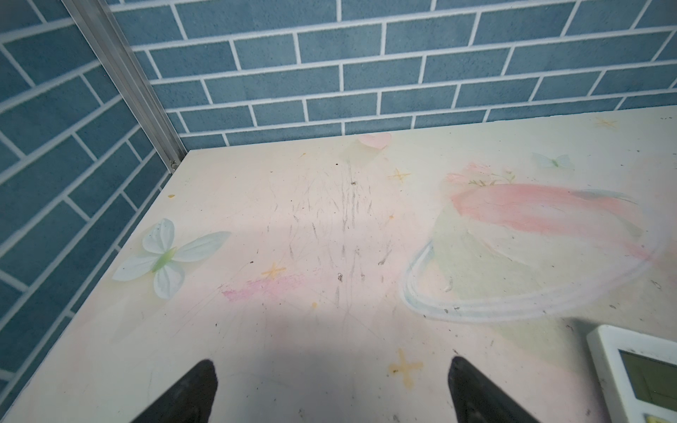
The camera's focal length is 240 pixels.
- depth difference (pixel (448, 271) farther than pixel (417, 402)): 0.06 m.
- pixel (356, 262)–pixel (602, 158) distance: 0.35 m.
- dist pixel (490, 390) to pixel (84, 63): 0.49 m.
